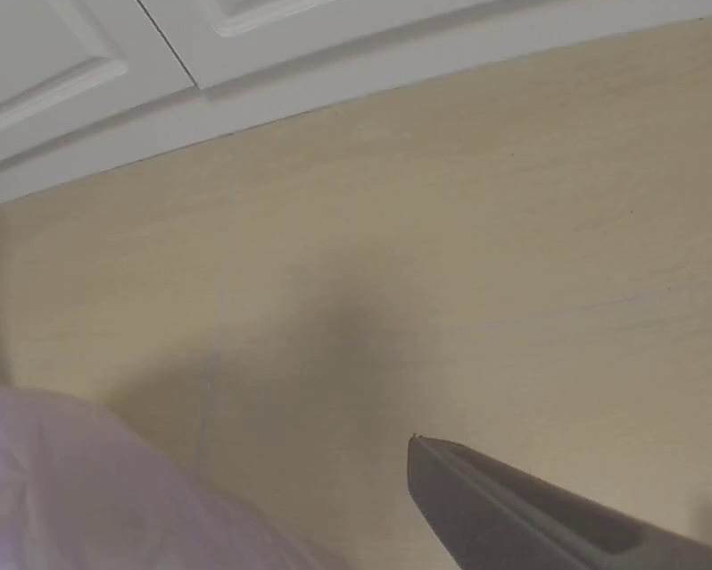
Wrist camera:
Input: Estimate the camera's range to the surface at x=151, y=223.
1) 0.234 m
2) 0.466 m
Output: 2
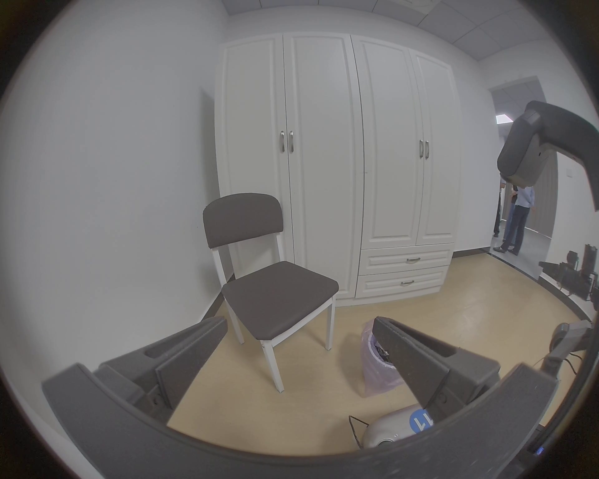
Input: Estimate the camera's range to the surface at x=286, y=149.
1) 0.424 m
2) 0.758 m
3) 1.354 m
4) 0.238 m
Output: 2
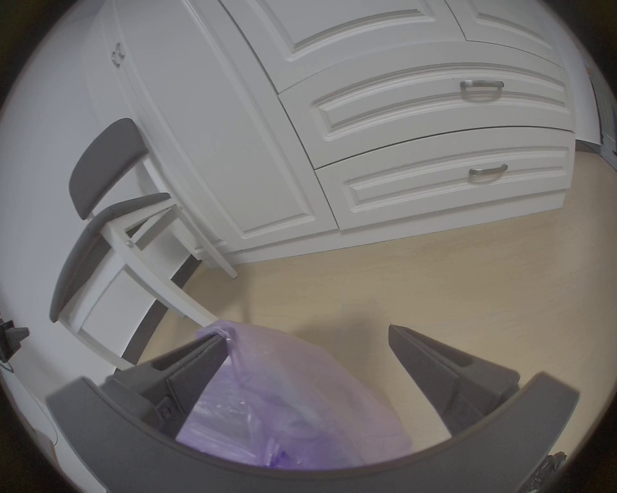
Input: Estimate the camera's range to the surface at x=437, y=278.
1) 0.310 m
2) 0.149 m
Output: 1
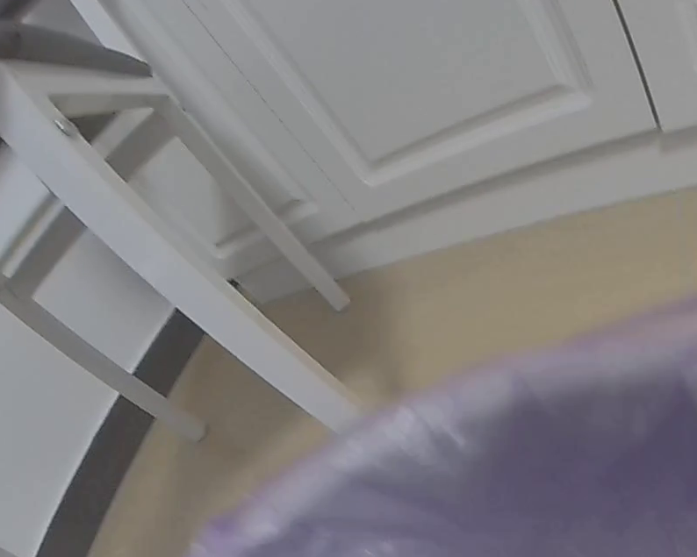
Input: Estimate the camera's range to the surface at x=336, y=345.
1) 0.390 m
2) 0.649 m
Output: 2
